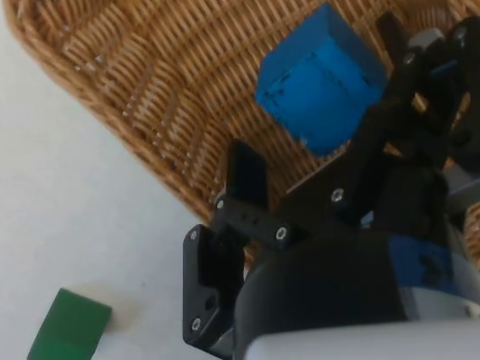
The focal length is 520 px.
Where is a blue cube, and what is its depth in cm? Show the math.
Pixel: (320, 88)
Endpoints: (279, 123), (365, 44)
Span in the image = sqrt((365 - 279)^2 + (123 - 44)^2) = 117 px
Real span: about 6.0 cm
Distance = focal length * real span / span in the image = 520 * 6.0 / 117 = 26.7 cm
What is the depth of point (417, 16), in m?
0.278
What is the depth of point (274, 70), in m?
0.265
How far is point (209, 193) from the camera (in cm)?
31.4
